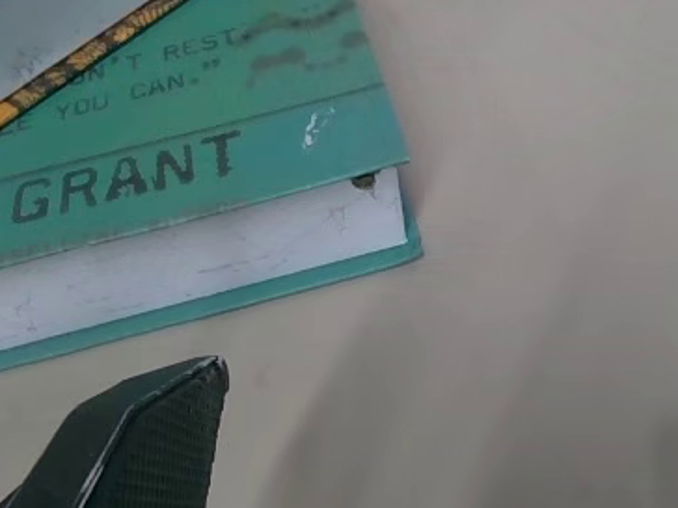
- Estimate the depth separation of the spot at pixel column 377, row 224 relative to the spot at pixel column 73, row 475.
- Around 0.094m deeper.
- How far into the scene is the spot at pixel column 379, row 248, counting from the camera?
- It's roughly 0.167m from the lens.
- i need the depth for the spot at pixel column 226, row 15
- The depth is 0.199m.
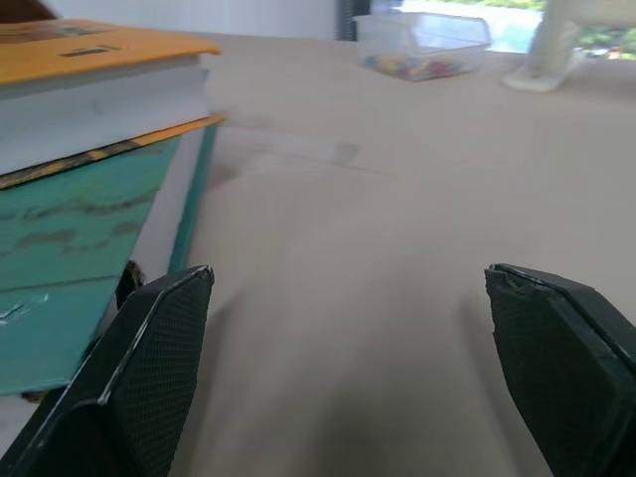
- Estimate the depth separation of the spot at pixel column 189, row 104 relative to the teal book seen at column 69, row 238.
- Around 0.067m deeper.
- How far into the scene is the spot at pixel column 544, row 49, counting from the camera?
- It's roughly 0.337m from the lens.
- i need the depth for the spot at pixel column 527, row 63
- The depth is 0.346m.
